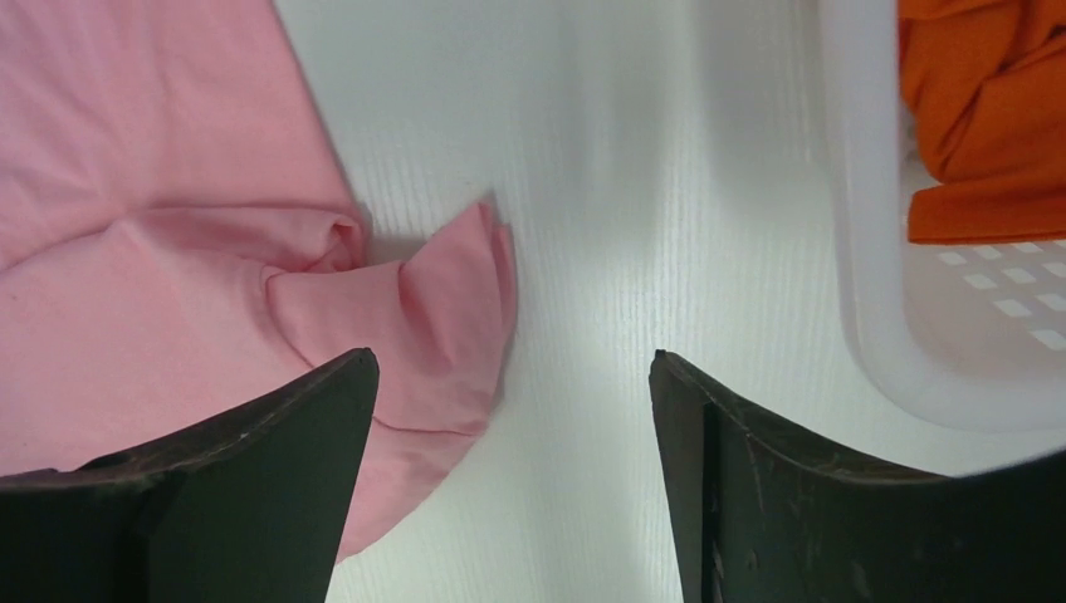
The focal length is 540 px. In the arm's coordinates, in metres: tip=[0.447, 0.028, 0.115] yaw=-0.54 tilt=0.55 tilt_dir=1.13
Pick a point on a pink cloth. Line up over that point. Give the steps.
Pink cloth: pixel (190, 285)
Where the gripper would land: (529, 270)
Error right in the picture ≈ -0.152 m
Error up in the picture ≈ -0.005 m
Picture right, in the arm's axes = (cos(yaw), sin(yaw)) = (cos(-0.54), sin(-0.54)) = (0.858, -0.514)
Picture up, in the arm's axes = (-sin(yaw), cos(yaw)) = (0.514, 0.858)
Move = error right × picture right + error up × picture up = -0.152 × (0.858, -0.514) + (-0.005) × (0.514, 0.858) = (-0.133, 0.074) m
Target = tip + move = (0.447, 0.028) + (-0.133, 0.074) = (0.314, 0.102) m
Length of the move = √((-0.133)² + 0.074²) = 0.152 m
Lined up to begin with (within 0.02 m)? 0.152 ≥ 0.02, so no
